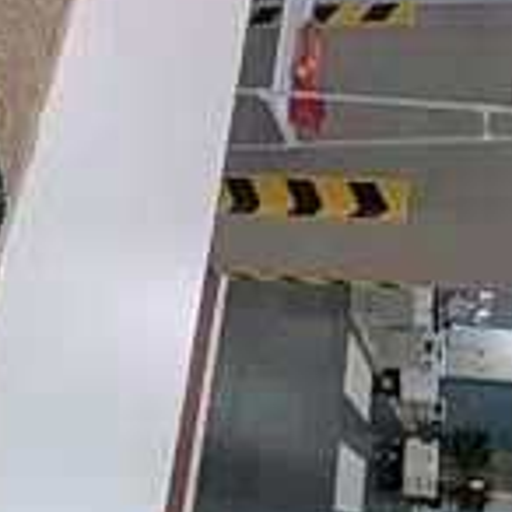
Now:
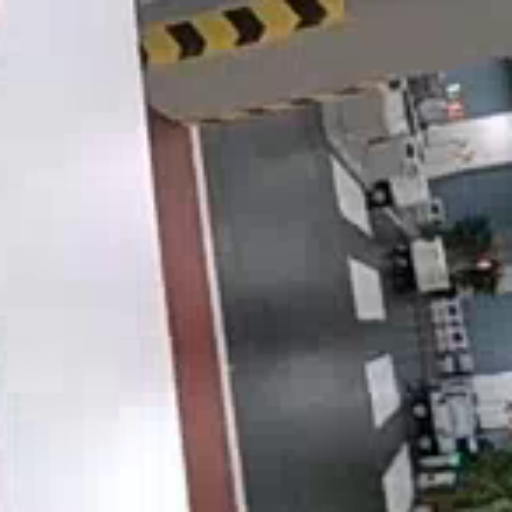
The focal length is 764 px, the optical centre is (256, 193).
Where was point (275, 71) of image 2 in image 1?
[319, 248]
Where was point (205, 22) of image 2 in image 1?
[264, 184]
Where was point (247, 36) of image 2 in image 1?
[303, 209]
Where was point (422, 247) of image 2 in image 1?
[417, 446]
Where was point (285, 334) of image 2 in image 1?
[256, 511]
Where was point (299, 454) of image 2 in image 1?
out of view
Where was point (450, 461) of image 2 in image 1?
out of view
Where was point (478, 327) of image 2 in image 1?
out of view
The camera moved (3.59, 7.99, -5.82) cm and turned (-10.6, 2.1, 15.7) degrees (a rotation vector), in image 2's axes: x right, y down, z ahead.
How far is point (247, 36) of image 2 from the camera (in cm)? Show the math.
Match in image 1: (303, 209)
Lens distortion: small
Without the rotation = (303, 209) rotated by (10.6, -2.1, -15.7) degrees = (259, 59)
Disparity in y = 59 - 36 = 23 px
Pixels from centre = 59 - 193 = -134 px
Depth = (focal length * move down - pixels from centre * move ahead) / disparity = (764 * 7.99 - (-134) * (-5.82)) / 23 = (6104.36 - 779.88) / 23 = 5324.48 / 23 = 231.5 cm
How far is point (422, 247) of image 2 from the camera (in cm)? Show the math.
Match in image 1: (417, 446)
Lens distortion: small
Without the rotation = (417, 446) rotated by (10.6, -2.1, -15.7) degrees = (424, 251)
Disparity in y = 251 - 247 = 4 px, too small to triangulate
Estimated depth: about 1103.6 cm
